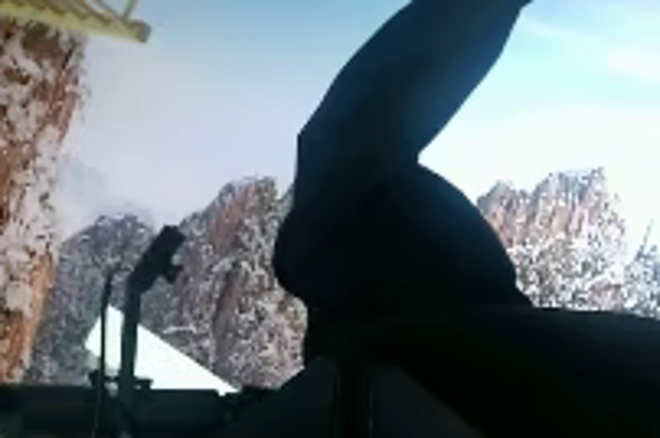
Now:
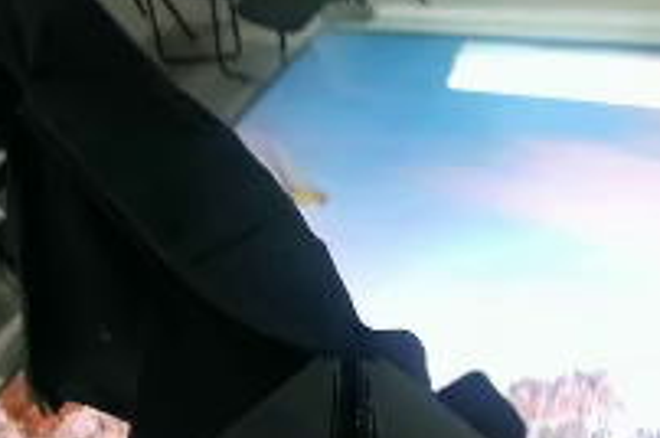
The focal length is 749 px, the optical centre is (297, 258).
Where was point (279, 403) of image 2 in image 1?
on the gripper
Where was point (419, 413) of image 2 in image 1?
on the gripper
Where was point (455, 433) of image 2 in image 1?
on the gripper
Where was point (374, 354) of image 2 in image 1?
on the gripper
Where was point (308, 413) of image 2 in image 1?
on the gripper
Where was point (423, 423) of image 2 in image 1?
on the gripper
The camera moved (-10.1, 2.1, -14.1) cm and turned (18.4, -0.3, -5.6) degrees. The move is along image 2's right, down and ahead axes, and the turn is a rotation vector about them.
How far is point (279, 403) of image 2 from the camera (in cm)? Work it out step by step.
Match in image 1: it moves with the camera, so can't triangulate
Estimated depth ≈ 13.0 cm
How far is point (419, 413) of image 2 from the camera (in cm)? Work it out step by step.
Match in image 1: it moves with the camera, so can't triangulate
Estimated depth ≈ 12.6 cm
